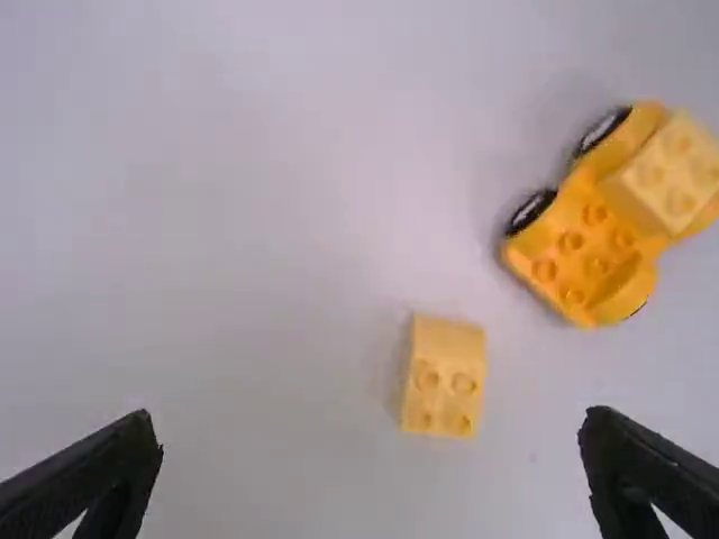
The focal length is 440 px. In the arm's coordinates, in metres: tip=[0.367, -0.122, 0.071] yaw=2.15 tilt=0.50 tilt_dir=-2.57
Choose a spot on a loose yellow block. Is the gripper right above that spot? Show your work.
Loose yellow block: at (444, 375)
Going straight down, the gripper lands at: (369, 359)
Gap right in the picture: about 0.030 m
Gap up in the picture: about -0.003 m
Picture right, in the arm's axes = (cos(yaw), sin(yaw)) = (cos(2.15), sin(2.15)) = (-0.547, 0.837)
Picture up, in the arm's axes = (-sin(yaw), cos(yaw)) = (-0.837, -0.547)
Move = gap right * picture right + gap up * picture up = 0.030 * (-0.547, 0.837) + (-0.003) * (-0.837, -0.547) = (-0.014, 0.027) m
Target = tip + move = (0.367, -0.122) + (-0.014, 0.027) = (0.353, -0.095) m
Length of the move = sqrt((-0.014)^2 + 0.027^2) = 0.030 m
Lined up (within 0.02 m)? 0.030 >= 0.02, so no
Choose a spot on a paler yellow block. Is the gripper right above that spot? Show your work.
Paler yellow block: at (672, 174)
Going straight down, the gripper lands at: (369, 359)
Gap right in the picture: about 0.116 m
Gap up in the picture: about 0.075 m
Picture right, in the arm's axes = (cos(yaw), sin(yaw)) = (cos(2.15), sin(2.15)) = (-0.547, 0.837)
Picture up, in the arm's axes = (-sin(yaw), cos(yaw)) = (-0.837, -0.547)
Move = gap right * picture right + gap up * picture up = 0.116 * (-0.547, 0.837) + 0.075 * (-0.837, -0.547) = (-0.126, 0.056) m
Target = tip + move = (0.367, -0.122) + (-0.126, 0.056) = (0.241, -0.066) m
Length of the move = sqrt((-0.126)^2 + 0.056^2) = 0.138 m
Lined up (within 0.02 m)? 0.138 >= 0.02, so no
